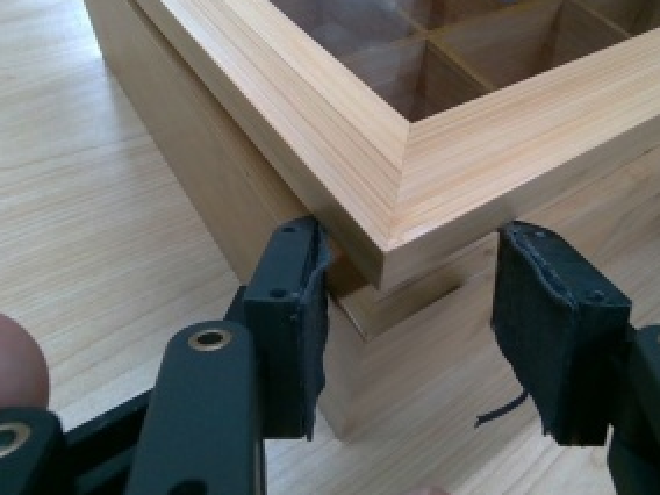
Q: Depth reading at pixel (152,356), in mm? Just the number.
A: 175
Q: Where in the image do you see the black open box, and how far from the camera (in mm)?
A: not in frame
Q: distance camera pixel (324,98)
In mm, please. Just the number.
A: 97
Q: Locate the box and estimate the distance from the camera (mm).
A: (452,147), 89 mm
